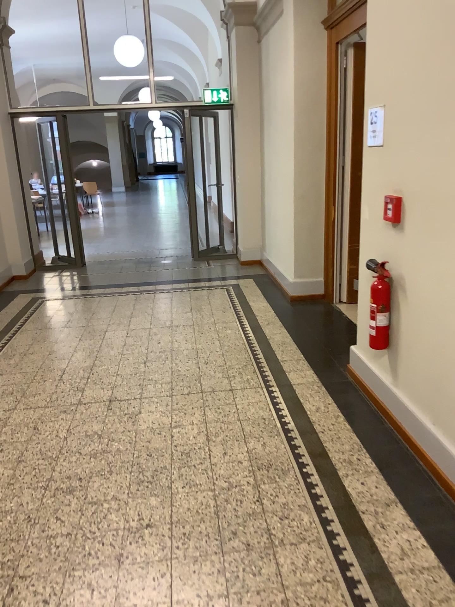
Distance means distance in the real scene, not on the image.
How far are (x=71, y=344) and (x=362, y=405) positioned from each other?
2.50 metres

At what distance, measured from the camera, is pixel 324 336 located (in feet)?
13.8

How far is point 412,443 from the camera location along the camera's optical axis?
2.62 m

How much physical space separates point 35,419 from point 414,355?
2.24 m

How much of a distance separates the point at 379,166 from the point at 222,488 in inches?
75.5

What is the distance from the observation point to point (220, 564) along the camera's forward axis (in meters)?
1.93

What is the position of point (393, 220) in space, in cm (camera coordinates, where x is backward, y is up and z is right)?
(-269, 41, 89)

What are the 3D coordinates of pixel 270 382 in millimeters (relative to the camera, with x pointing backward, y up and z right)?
(-3469, -585, 301)

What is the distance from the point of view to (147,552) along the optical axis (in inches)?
79.0

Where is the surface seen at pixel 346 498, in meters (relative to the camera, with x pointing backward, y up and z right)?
(-2.26, -0.90, 0.54)

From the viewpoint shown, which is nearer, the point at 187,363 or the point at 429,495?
the point at 429,495

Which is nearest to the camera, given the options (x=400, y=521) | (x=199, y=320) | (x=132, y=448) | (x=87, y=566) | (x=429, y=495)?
(x=87, y=566)

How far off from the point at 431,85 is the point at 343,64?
266 cm

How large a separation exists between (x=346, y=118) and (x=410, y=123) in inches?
91.7

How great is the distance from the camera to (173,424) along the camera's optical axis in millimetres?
2967

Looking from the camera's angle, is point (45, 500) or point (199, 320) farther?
point (199, 320)

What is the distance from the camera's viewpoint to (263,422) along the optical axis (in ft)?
9.68

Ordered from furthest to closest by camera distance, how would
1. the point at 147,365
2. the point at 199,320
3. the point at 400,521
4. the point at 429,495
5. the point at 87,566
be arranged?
the point at 199,320
the point at 147,365
the point at 429,495
the point at 400,521
the point at 87,566

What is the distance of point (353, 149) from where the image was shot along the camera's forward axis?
14.9 ft

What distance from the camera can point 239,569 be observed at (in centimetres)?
190

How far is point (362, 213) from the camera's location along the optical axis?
10.2 feet

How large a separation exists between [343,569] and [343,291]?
10.3 ft
